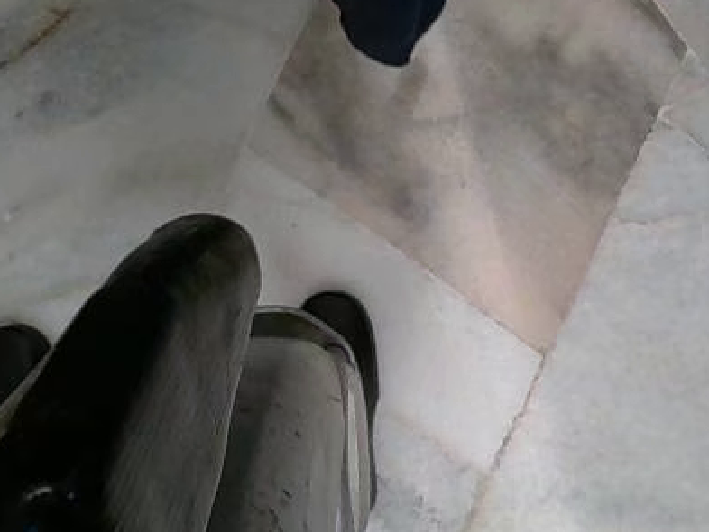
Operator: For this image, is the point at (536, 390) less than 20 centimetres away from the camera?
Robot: nope
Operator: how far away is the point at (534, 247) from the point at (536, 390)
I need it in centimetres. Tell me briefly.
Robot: Roughly 12.1 centimetres.
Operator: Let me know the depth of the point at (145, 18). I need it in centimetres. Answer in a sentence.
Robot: Its depth is about 60.9 centimetres.
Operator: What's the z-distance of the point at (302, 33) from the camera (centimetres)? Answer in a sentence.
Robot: It's roughly 60.1 centimetres from the lens.
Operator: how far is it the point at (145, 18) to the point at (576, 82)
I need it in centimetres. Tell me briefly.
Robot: Around 36.9 centimetres.
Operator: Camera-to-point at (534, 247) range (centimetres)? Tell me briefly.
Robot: Around 60.1 centimetres.
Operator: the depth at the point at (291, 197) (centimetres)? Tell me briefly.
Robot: Estimated at 60.6 centimetres.
